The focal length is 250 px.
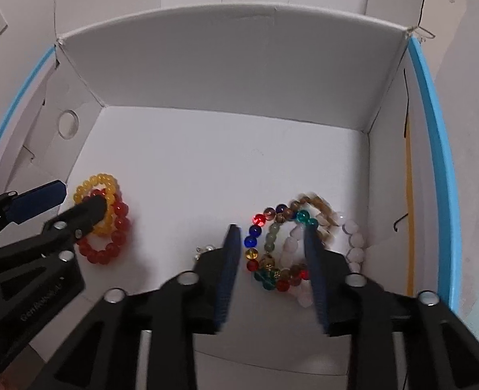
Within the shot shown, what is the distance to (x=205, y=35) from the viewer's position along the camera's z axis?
160 millimetres

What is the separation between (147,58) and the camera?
19.3cm

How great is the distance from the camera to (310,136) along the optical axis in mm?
220

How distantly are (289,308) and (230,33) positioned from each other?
210mm

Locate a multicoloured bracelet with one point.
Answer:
[251,242]

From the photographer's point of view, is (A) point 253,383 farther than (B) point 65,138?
No

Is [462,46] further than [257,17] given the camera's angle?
Yes

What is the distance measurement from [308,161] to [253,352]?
16.8cm

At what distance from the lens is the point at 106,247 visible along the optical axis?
0.668 ft

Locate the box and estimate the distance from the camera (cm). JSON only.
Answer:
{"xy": [228, 63], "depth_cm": 18.2}

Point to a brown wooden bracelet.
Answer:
[317,203]

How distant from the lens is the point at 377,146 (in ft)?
0.600

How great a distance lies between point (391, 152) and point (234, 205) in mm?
130

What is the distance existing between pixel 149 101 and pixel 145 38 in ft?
0.298

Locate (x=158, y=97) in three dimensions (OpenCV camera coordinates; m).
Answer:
(-0.091, -0.102, 0.244)

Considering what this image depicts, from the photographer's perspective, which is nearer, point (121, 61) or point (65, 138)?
point (121, 61)

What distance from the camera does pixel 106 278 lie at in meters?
0.204

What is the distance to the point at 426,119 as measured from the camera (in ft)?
0.298

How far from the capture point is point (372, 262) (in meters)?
0.150

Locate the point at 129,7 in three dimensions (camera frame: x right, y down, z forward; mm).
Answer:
(-176, -266, 263)
